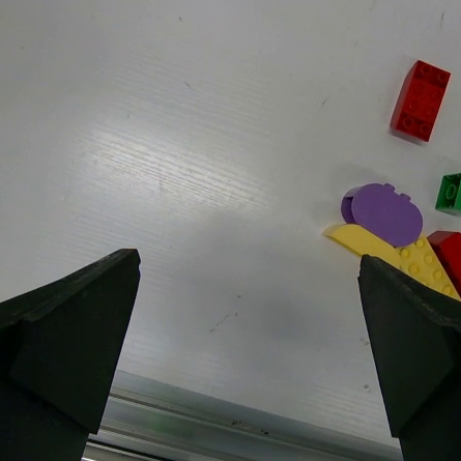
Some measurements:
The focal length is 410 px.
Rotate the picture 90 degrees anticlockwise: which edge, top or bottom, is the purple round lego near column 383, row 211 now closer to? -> top
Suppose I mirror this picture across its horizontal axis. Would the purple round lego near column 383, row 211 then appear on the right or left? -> right
